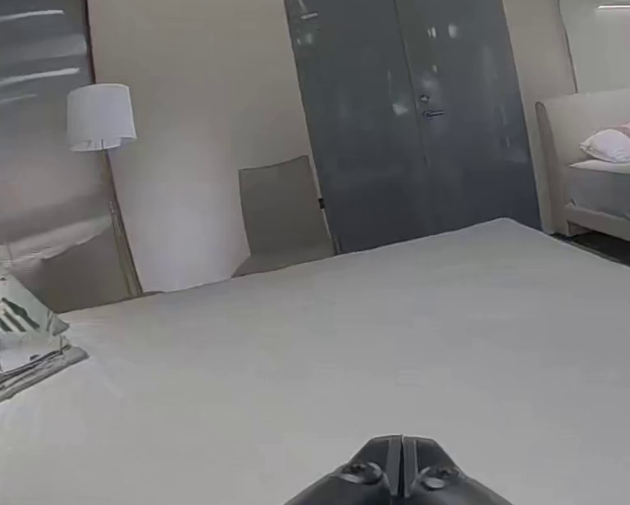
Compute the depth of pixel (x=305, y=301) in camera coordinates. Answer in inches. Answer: ~42.1 in.
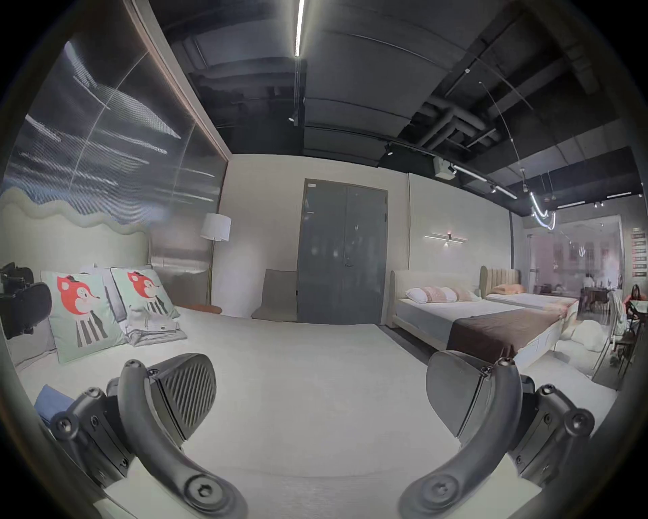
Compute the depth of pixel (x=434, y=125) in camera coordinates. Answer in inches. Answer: ~94.7 in.
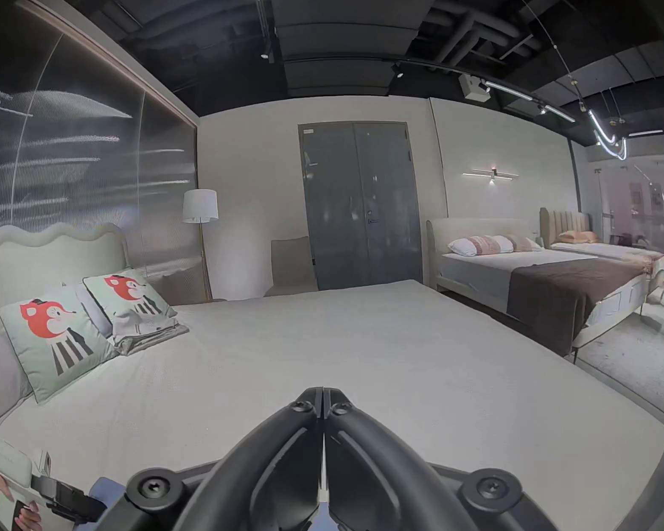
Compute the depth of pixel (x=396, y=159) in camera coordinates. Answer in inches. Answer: ~115.2 in.
